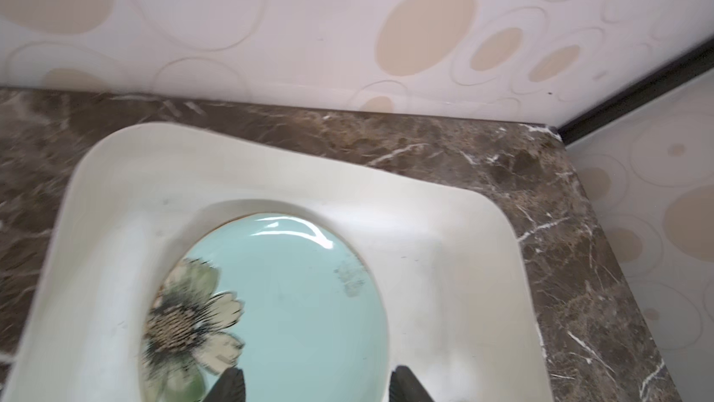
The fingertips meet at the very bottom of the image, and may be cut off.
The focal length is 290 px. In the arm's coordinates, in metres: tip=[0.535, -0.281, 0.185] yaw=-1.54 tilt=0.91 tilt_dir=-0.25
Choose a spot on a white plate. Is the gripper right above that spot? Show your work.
White plate: pixel (163, 181)
Spot straight below the gripper: (245, 366)
Error right in the picture ≈ -0.079 m
Error up in the picture ≈ 0.125 m
Picture right, in the arm's axes = (cos(yaw), sin(yaw)) = (cos(-1.54), sin(-1.54)) = (0.031, -1.000)
Picture up, in the arm's axes = (-sin(yaw), cos(yaw)) = (1.000, 0.031)
Move = error right × picture right + error up × picture up = -0.079 × (0.031, -1.000) + 0.125 × (1.000, 0.031) = (0.123, 0.083) m
New position = tip + move = (0.535, -0.281) + (0.123, 0.083) = (0.658, -0.198) m
Distance to move = √(0.123² + 0.083²) = 0.148 m
Lined up (within 0.02 m)? 0.148 ≥ 0.02, so no
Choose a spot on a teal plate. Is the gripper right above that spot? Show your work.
Teal plate: pixel (269, 302)
Spot straight below the gripper: (245, 366)
Error right in the picture ≈ 0.014 m
Error up in the picture ≈ 0.047 m
Picture right, in the arm's axes = (cos(yaw), sin(yaw)) = (cos(-1.54), sin(-1.54)) = (0.031, -1.000)
Picture up, in the arm's axes = (-sin(yaw), cos(yaw)) = (1.000, 0.031)
Move = error right × picture right + error up × picture up = 0.014 × (0.031, -1.000) + 0.047 × (1.000, 0.031) = (0.047, -0.013) m
New position = tip + move = (0.535, -0.281) + (0.047, -0.013) = (0.582, -0.294) m
Distance to move = √(0.047² + (-0.013)²) = 0.049 m
Lined up (within 0.02 m)? 0.049 ≥ 0.02, so no
